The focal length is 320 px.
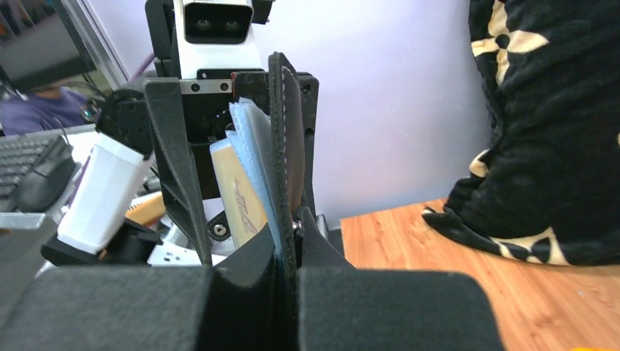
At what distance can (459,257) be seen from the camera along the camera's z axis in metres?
0.593

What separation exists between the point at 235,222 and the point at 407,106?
56.7 cm

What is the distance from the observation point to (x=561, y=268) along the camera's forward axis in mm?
522

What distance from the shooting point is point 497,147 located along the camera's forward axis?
1.808ft

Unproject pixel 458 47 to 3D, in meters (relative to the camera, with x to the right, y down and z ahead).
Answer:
(0.288, -0.239, 0.594)

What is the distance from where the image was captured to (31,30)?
47.0 cm

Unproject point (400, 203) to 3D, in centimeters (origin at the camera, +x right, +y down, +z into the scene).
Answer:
(23.2, 7.4, 78.2)

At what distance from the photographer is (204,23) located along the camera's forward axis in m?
0.199

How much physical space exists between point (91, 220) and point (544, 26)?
0.652 metres

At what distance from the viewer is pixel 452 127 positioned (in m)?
0.678

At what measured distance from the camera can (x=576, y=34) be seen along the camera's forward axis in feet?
1.370

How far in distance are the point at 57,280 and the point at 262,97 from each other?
20.2 centimetres

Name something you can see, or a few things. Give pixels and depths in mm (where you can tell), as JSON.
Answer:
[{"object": "tan card", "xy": [237, 190], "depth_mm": 174}, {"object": "holder", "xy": [286, 145]}]

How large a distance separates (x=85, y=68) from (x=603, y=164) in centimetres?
76.3

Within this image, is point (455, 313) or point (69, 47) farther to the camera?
point (69, 47)

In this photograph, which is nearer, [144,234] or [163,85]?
[163,85]

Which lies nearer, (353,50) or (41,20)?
(41,20)

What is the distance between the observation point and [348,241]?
702 mm
